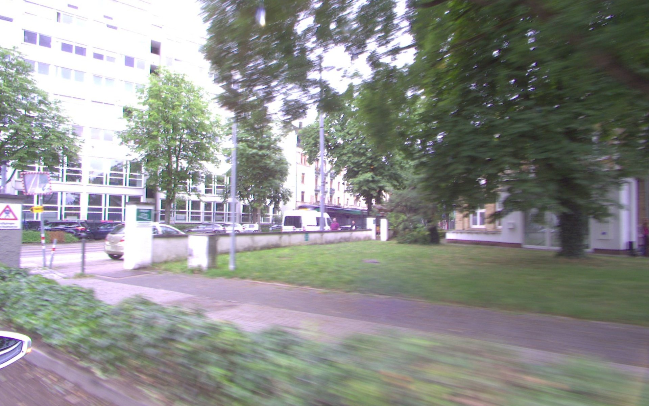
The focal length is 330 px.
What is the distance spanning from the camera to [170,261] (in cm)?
1052

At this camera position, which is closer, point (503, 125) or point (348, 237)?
point (503, 125)

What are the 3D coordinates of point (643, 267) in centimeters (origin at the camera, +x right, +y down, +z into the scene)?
(942, 166, 983)

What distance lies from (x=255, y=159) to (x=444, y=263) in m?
13.0

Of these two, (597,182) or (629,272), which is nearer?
(629,272)

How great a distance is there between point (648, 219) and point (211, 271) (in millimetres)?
16810

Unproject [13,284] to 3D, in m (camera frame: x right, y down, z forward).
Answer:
(-4.36, 1.01, 4.65)

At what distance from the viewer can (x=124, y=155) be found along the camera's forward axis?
120ft

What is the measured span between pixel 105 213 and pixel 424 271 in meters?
37.8

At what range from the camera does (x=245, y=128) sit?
6.03 m

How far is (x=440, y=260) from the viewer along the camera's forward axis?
12.1m

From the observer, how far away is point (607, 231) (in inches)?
608

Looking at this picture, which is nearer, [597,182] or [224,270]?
[224,270]

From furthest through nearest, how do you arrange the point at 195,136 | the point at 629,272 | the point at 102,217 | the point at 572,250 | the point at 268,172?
1. the point at 102,217
2. the point at 195,136
3. the point at 268,172
4. the point at 572,250
5. the point at 629,272

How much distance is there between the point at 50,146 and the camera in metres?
21.6

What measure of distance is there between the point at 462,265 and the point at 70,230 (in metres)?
27.5

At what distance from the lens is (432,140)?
11.0 m

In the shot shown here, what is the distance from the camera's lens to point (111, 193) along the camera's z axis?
118 ft

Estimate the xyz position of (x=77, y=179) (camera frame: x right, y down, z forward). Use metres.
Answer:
(-25.77, -3.02, 34.59)

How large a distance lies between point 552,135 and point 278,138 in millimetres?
13838

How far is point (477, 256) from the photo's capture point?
43.2 ft

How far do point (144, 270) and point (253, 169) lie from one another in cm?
1183

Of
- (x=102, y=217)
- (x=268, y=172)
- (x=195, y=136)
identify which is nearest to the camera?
(x=268, y=172)
